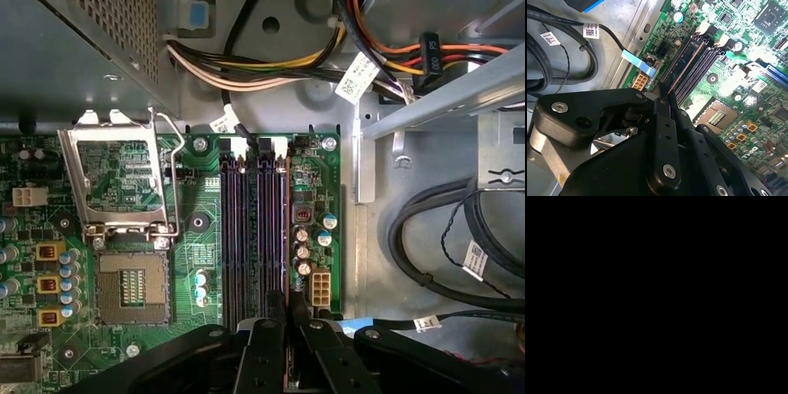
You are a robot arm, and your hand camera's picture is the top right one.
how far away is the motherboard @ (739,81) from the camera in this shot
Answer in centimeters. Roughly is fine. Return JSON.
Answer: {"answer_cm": 18}
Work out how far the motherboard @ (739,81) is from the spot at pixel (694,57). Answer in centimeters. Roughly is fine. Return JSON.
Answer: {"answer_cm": 6}
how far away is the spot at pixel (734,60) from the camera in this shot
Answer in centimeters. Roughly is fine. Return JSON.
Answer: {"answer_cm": 16}
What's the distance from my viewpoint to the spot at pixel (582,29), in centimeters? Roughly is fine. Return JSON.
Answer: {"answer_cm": 16}
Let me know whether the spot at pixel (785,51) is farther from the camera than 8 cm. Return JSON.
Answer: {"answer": true}
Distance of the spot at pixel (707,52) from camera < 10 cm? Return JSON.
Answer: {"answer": false}
